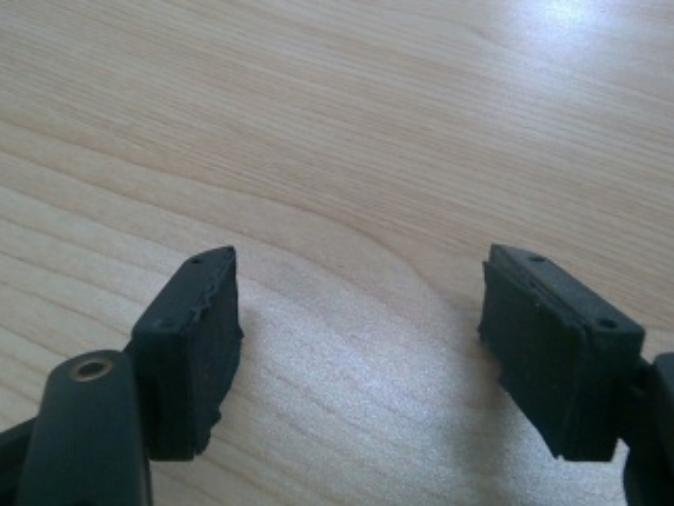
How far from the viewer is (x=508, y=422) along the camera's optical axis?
10.6cm

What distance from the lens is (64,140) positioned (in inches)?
5.88

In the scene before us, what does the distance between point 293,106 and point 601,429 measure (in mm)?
129

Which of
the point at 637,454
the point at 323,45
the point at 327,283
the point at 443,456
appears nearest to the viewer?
the point at 637,454

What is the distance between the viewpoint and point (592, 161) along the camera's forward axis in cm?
14.7

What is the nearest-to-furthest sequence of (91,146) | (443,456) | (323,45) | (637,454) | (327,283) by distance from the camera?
1. (637,454)
2. (443,456)
3. (327,283)
4. (91,146)
5. (323,45)

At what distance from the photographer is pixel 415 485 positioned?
9.8cm

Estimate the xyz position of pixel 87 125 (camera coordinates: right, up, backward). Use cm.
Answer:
(-8.6, 4.4, -15.3)

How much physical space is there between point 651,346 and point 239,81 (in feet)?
0.495

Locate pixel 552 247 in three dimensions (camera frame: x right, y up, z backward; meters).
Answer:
(0.060, 0.002, -0.130)

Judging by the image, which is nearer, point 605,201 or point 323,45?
point 605,201

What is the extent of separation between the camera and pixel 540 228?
0.133 m

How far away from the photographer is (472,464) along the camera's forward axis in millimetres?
101

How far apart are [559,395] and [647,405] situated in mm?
12

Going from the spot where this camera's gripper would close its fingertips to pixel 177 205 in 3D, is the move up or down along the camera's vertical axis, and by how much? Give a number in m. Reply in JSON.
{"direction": "up", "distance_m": 0.023}

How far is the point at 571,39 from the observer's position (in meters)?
0.179

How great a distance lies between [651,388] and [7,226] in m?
0.159

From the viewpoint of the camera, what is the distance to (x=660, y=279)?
0.126 m

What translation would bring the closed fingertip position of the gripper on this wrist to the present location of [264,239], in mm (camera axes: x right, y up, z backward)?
(-26, 12, -18)

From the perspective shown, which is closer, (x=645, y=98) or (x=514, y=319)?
(x=514, y=319)

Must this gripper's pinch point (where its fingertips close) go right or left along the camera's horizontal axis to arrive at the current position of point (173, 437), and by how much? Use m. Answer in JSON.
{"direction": "left", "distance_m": 0.029}

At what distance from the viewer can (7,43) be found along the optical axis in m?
0.176

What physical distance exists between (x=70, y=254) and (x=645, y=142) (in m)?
0.182

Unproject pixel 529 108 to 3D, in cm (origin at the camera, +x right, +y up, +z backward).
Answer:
(6.6, 5.0, -15.9)

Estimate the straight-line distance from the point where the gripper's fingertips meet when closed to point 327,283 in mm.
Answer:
13
